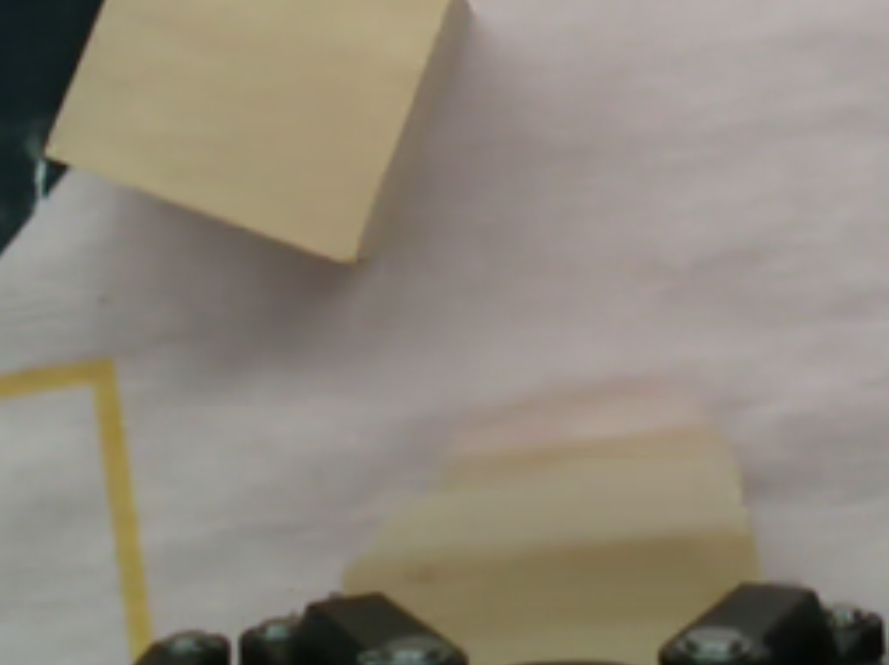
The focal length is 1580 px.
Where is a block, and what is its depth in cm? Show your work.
Location: (274, 33)
Opposite edges: (104, 12), (419, 129)
Size in pixels = √((419 − 104)² + (129 − 12)²) = 336 px
Actual size ≈ 6.2 cm
Depth = focal length × actual size ÷ size in pixels = 1580 × 6.2 ÷ 336 = 29.2 cm
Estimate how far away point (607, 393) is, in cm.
35.3
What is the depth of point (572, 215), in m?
0.35
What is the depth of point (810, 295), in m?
0.35
